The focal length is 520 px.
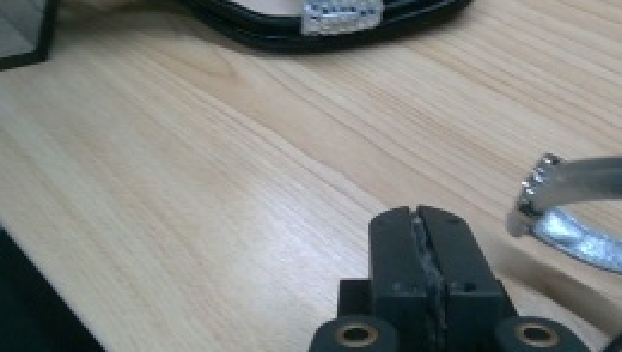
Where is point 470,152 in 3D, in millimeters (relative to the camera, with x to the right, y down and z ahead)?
(56, -8, 178)

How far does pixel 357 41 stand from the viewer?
219 mm

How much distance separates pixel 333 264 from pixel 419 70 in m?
0.092

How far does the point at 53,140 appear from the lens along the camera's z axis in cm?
21.2

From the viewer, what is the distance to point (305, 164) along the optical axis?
7.32 inches

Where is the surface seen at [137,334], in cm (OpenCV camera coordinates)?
(-5.0, 4.7, 15.5)

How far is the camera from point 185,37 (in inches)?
9.49

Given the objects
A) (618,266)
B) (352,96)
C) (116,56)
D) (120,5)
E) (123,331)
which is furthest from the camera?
(120,5)

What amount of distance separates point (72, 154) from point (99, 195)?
2.5 cm

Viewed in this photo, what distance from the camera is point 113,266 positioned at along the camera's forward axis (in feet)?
0.563

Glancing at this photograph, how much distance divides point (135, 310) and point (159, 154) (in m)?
0.062

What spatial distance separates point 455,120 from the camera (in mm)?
188

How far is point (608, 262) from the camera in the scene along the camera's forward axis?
124mm

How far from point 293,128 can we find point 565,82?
0.345 ft

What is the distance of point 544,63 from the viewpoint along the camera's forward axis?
200 millimetres

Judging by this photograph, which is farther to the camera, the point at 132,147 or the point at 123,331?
the point at 132,147

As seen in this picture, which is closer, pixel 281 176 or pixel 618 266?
pixel 618 266

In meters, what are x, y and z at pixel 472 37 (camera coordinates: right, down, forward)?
(0.068, -0.058, 0.215)

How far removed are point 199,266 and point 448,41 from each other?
0.439 ft

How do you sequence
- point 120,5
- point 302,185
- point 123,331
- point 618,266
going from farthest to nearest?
1. point 120,5
2. point 302,185
3. point 123,331
4. point 618,266

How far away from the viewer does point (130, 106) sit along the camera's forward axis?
8.59 inches

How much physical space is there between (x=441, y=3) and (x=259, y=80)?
0.080 meters
